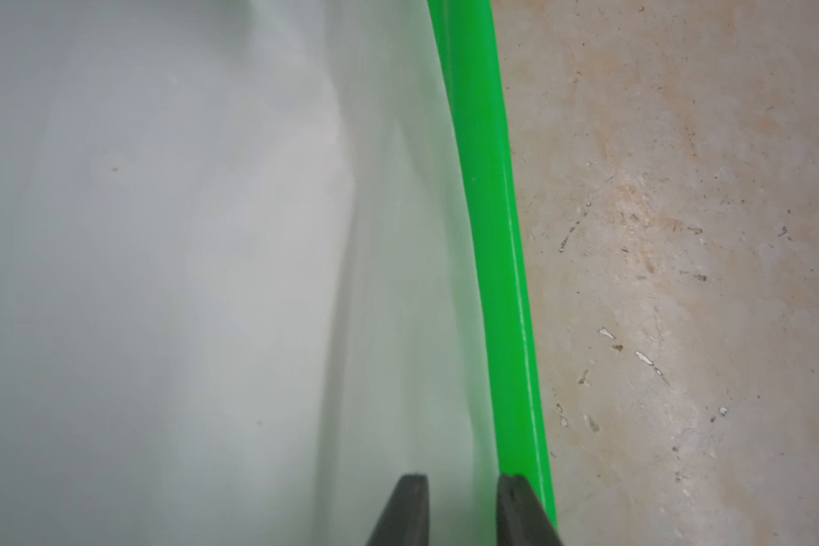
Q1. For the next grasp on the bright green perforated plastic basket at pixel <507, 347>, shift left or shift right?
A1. right

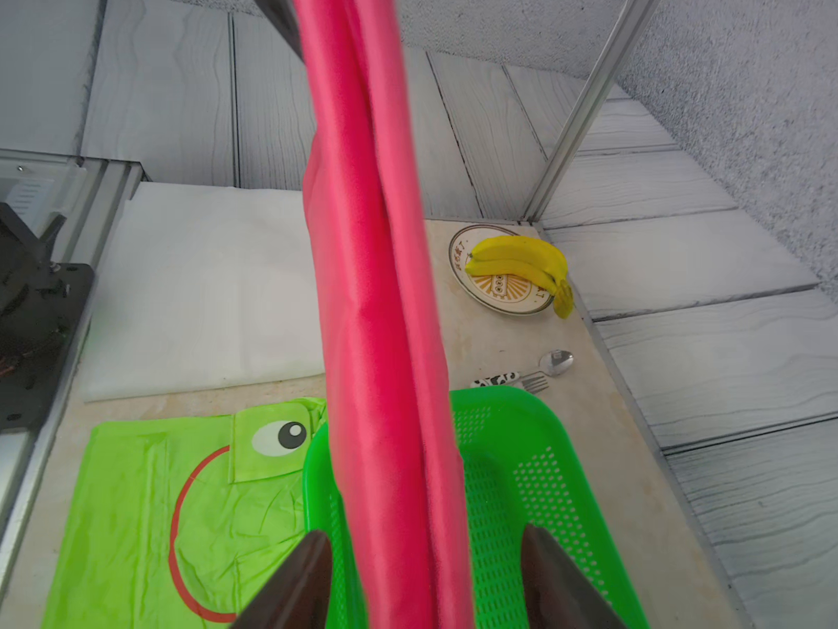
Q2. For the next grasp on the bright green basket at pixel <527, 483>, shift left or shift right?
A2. right

